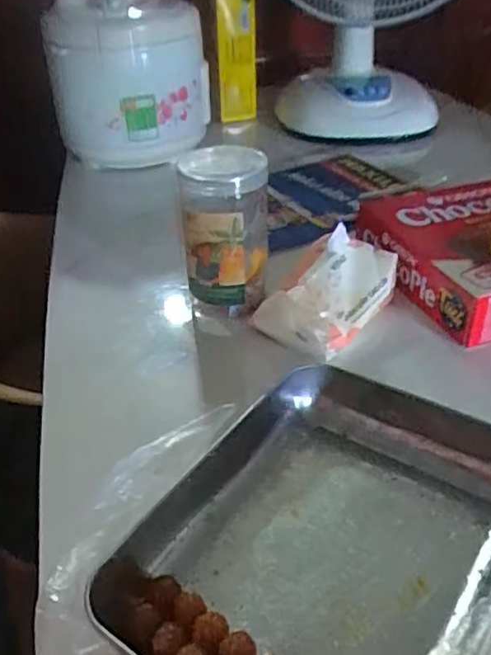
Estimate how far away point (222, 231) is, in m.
0.572
